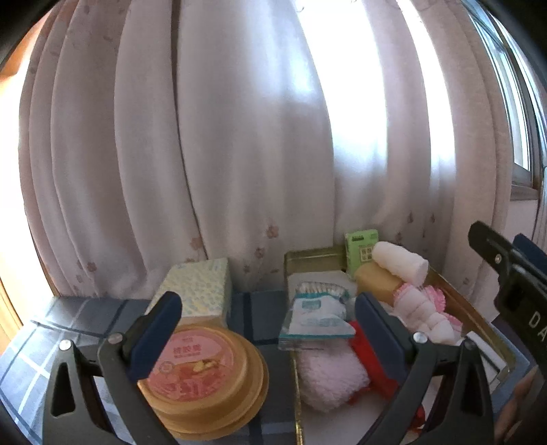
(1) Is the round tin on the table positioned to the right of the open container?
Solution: No, it is to the left.
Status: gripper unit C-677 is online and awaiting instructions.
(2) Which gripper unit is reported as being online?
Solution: Unit C-677
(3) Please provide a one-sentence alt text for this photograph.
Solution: A gripper reaches towards a table holding a round tin, a pale box and a bin of assorted items in front of pale curtains.
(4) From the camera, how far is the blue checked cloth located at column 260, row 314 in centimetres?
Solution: around 26.1cm
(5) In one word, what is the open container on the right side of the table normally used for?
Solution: Storage
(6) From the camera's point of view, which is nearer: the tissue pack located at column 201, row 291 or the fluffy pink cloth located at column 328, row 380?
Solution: the fluffy pink cloth
